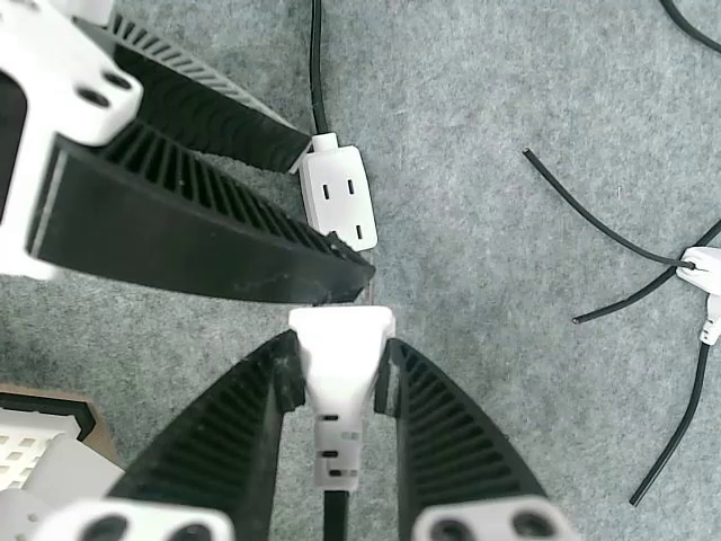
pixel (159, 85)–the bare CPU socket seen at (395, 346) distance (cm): no bare CPU socket visible
pixel (304, 237) z-depth (cm): 10.4
white plug visible: yes
distance between the white outlet socket seen at (339, 198) and pixel (635, 150) (cm): 17.4
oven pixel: not in frame
